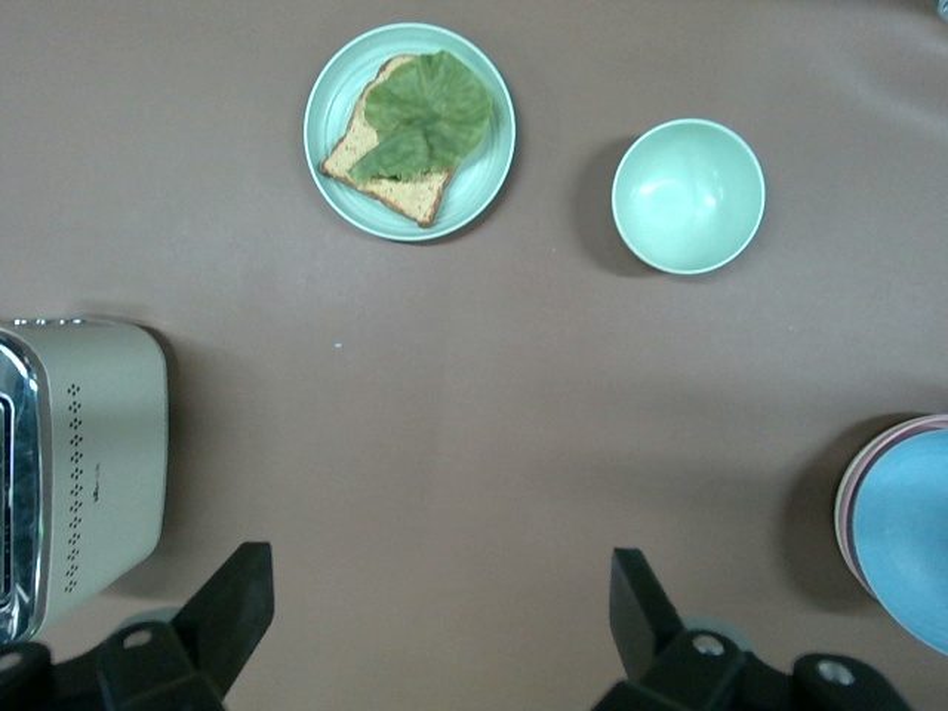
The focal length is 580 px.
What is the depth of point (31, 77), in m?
0.56
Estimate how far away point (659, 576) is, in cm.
58.3
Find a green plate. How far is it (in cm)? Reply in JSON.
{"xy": [328, 110], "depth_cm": 55.2}
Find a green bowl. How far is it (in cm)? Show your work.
Location: (689, 196)
Endpoints: (688, 119), (688, 274)
Size in the image = 274 − 119 = 155 px
Real size ≈ 14.0 cm
Distance from the camera = focal length × real size / size in the image = 580 × 14.0 / 155 = 52.4 cm
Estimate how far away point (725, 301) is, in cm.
56.3
